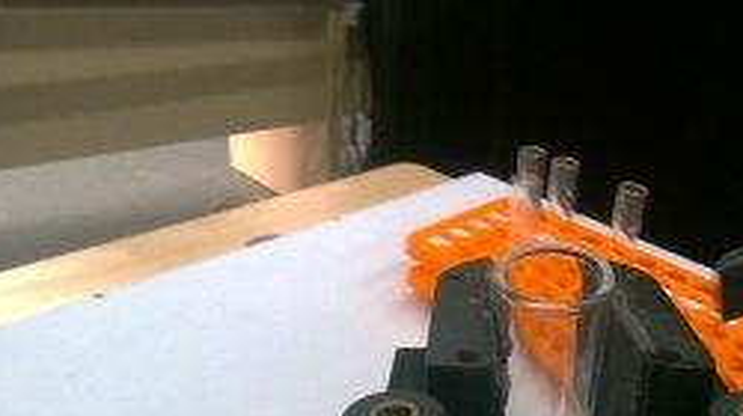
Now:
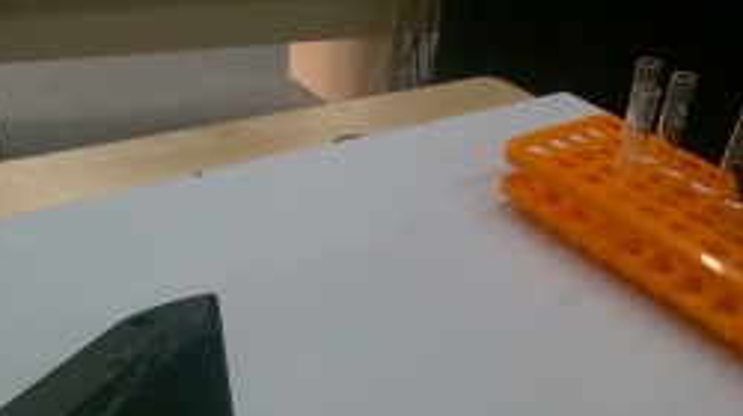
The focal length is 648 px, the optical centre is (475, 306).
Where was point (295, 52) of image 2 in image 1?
[236, 142]
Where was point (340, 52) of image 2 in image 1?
[280, 138]
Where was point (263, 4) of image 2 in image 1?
[196, 102]
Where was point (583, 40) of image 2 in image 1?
[509, 113]
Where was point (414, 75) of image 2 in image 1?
[354, 156]
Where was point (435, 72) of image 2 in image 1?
[370, 153]
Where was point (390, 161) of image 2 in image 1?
[300, 262]
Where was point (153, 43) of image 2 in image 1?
[86, 148]
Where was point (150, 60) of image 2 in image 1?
[89, 162]
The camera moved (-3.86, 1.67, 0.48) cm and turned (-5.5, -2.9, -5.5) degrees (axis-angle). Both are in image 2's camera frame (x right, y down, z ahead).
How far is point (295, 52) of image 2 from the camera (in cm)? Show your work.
Match in image 1: (236, 142)
Lens distortion: small
Corrected for the turn = (236, 142) rotated by (5.5, 2.9, 5.5) degrees = (286, 56)
Parallax in x = 286 - 295 = -9 px, too small to triangulate
Depth by eye ≈ 224.0 cm
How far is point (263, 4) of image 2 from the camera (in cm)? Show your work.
Match in image 1: (196, 102)
Lens distortion: small
Corrected for the turn = (196, 102) rotated by (5.5, 2.9, 5.5) degrees = (248, 11)
Parallax in x = 248 - 263 = -15 px
Pixels from centre = 248 - 475 = -227 px
Depth = (focal length × move right - pixels from centre × move ahead) / parallax = (648 × (-3.86) - (-227) × 0.48) / (-15) = (-2501.28 - (-108.96)) / (-15) = -2392.32 / (-15) = 159.5 cm
